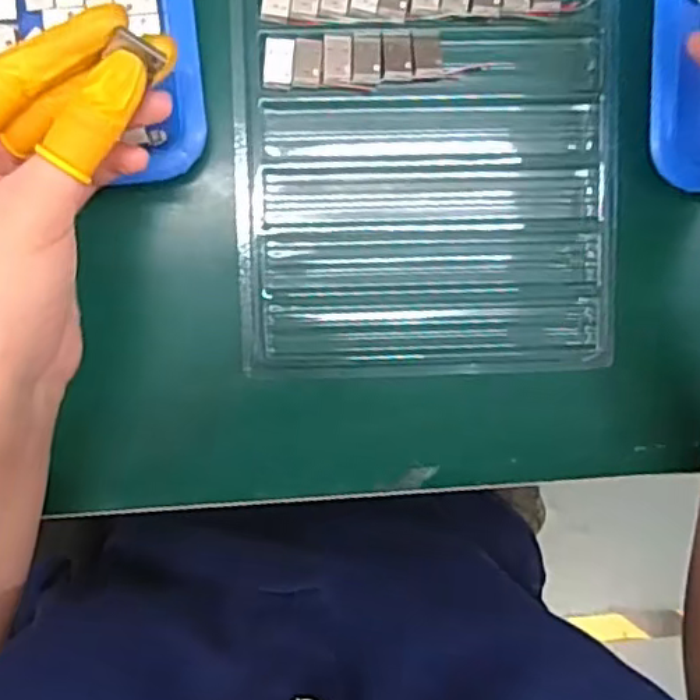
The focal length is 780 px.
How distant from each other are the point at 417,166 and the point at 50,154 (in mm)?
171

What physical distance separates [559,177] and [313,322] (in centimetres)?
12.6

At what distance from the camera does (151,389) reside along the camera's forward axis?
354 mm

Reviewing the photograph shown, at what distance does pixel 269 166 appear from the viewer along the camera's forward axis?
334 millimetres

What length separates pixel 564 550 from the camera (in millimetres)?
1171

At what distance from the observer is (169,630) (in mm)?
250

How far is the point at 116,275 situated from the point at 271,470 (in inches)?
4.52

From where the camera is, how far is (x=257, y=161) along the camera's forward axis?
0.334 m

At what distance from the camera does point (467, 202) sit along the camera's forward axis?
13.99 inches

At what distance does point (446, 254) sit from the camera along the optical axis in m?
0.358

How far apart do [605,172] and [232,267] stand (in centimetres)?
16.9

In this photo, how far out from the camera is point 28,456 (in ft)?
0.884

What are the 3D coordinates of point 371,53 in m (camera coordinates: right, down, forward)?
(0.008, -0.126, 0.330)

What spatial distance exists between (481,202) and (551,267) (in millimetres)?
42

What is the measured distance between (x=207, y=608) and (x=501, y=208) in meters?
0.212

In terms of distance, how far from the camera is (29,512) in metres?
0.289

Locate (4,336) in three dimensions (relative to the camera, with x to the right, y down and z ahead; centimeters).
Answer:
(-10.8, -0.4, 23.4)

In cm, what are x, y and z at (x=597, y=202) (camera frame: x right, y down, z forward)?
(10.6, -6.5, 34.9)
